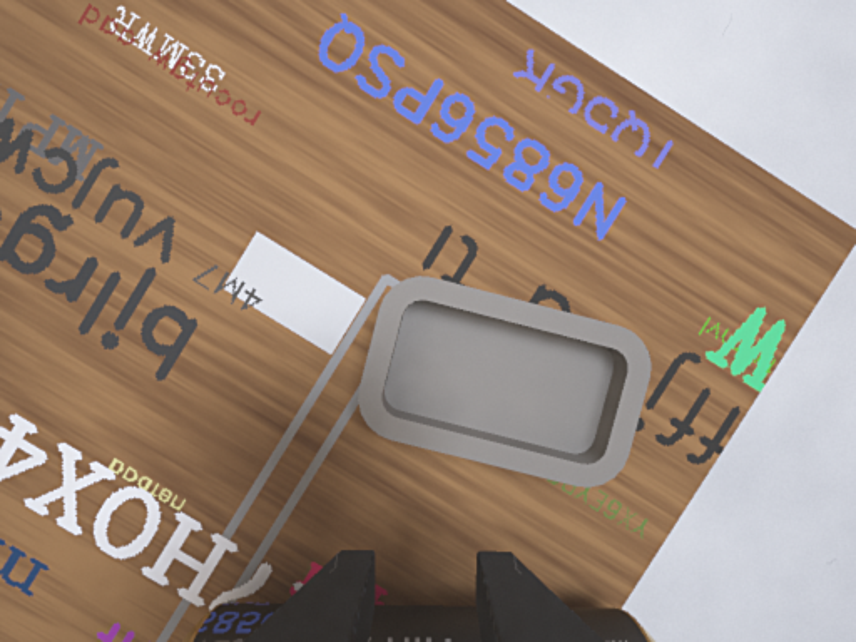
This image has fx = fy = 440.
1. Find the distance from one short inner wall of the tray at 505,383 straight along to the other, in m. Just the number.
0.071
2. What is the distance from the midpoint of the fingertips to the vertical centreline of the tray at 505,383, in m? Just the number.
0.041
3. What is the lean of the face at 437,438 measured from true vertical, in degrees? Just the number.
89
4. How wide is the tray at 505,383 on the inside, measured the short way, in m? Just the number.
0.037
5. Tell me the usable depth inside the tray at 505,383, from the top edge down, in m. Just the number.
0.010
